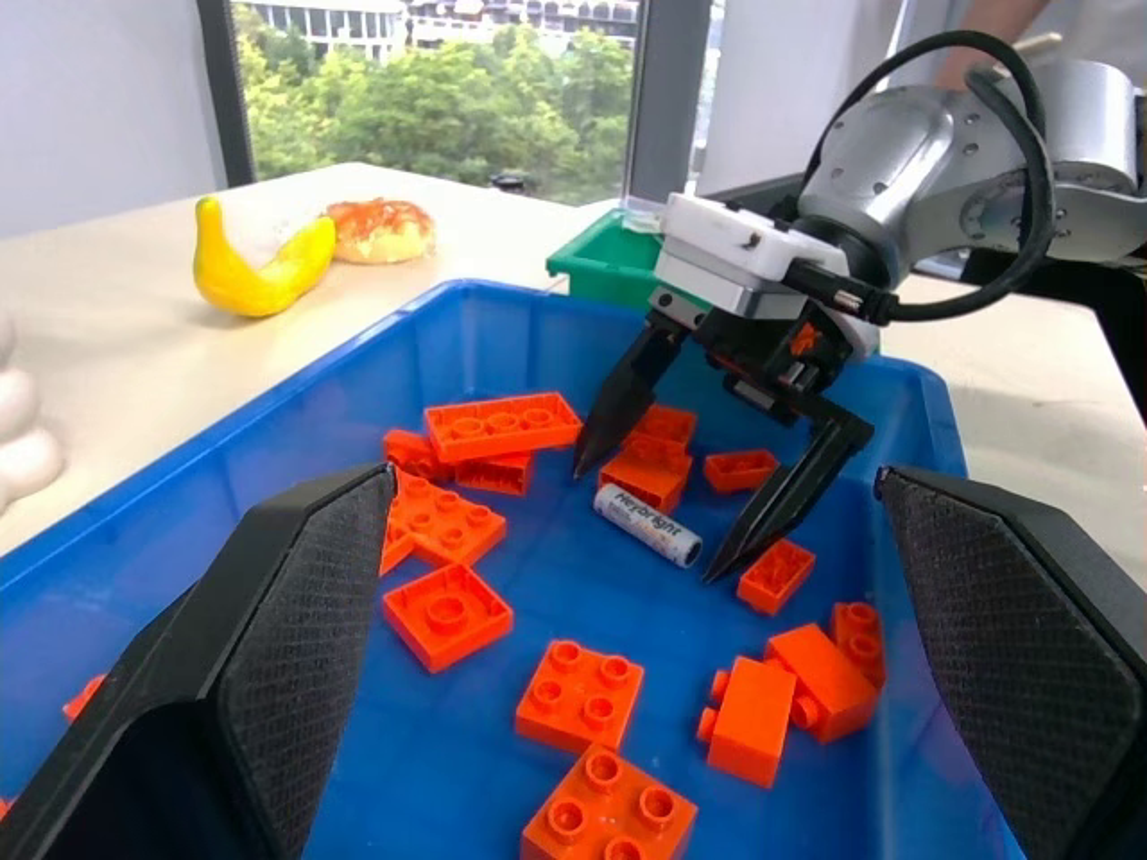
Question: After rotating the photo 90 degrees counterclockwise, is the silvery battery seen at <628, 511> lower or higher than the long orange block seen at <834, 706>? Format: JSON
Answer: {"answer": "lower"}

Question: To drag a selection box from the center of the long orange block seen at <834, 706> to the center of the silvery battery seen at <628, 511> in top-origin pixel coordinates, would the y displacement be positive or negative? Format: JSON
Answer: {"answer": "negative"}

Question: If this picture were projected onto a translucent screen, which side would the long orange block seen at <834, 706> be on for someone watching from behind it: left or right? Format: JSON
Answer: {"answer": "left"}

